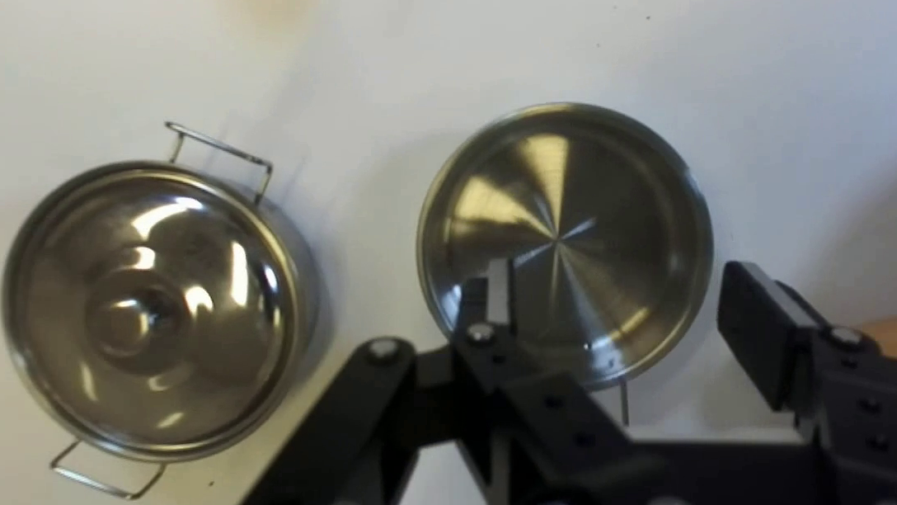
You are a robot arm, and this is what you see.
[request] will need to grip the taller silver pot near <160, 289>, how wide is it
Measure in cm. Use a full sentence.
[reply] The taller silver pot near <160, 289> is approximately 10.5 centimeters in width.
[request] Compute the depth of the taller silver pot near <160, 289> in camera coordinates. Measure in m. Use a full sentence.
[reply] The taller silver pot near <160, 289> lies at roughly 0.203 meters from the camera.
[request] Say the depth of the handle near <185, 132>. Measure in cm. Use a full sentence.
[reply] The estimated depth of the handle near <185, 132> from the camera is 23.1 centimeters.
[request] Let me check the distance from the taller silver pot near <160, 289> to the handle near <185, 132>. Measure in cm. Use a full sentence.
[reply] As the crow flies, the taller silver pot near <160, 289> to the handle near <185, 132> is 6.4 centimeters.
